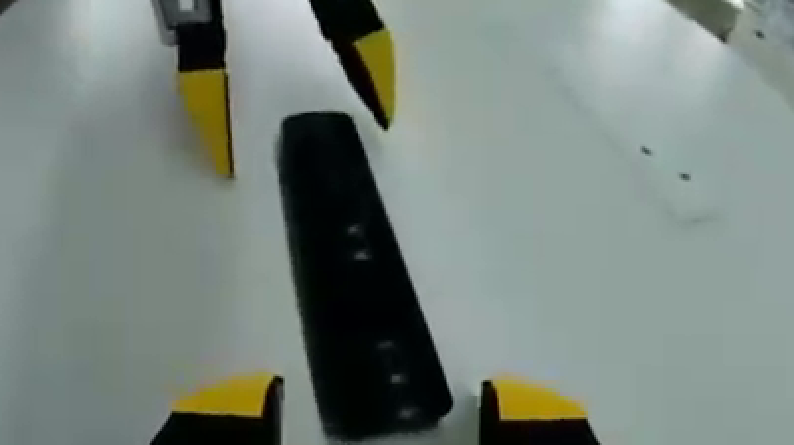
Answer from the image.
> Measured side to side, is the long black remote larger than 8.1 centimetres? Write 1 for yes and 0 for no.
0
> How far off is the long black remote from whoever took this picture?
about 11.6 centimetres
